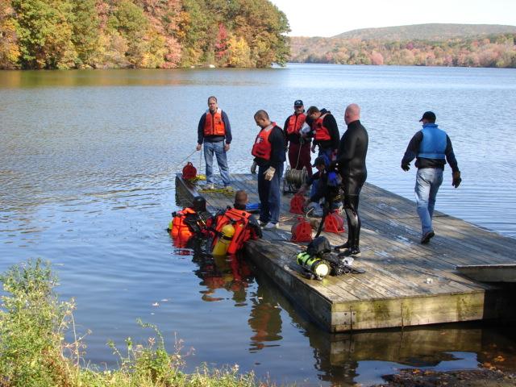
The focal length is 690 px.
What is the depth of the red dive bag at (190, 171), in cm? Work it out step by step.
Opposite edges: (189, 161), (189, 180)
True size ≈ 39.1 cm
Apparent size = 180 - 161 = 19 px
Depth = focal length * true size / apparent size = 690 * 39.1 / 19 = 1419.9 cm
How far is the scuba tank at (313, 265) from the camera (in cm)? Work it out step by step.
Opposite edges: (296, 258), (329, 273)
True size ≈ 40.0 cm
Apparent size = sqrt((329 - 296)^2 + (273 - 258)^2) = 36 px
Depth = focal length * true size / apparent size = 690 * 40.0 / 36 = 766.7 cm
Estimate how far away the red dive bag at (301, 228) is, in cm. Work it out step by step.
Opposite edges: (301, 216), (301, 243)
True size ≈ 34.8 cm
Apparent size = 243 - 216 = 27 px
Depth = focal length * true size / apparent size = 690 * 34.8 / 27 = 889.3 cm
